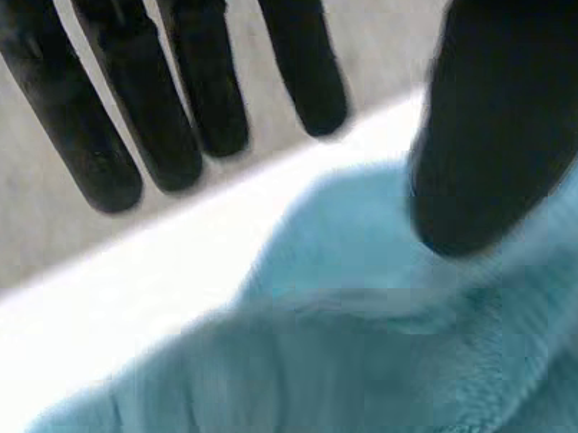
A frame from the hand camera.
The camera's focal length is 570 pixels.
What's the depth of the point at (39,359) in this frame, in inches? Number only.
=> 17.2
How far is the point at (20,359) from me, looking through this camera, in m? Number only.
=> 0.444
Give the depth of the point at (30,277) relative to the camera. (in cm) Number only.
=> 59.0
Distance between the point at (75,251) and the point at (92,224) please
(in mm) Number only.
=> 35
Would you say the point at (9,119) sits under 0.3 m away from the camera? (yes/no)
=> No
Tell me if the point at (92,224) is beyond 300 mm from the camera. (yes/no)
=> Yes
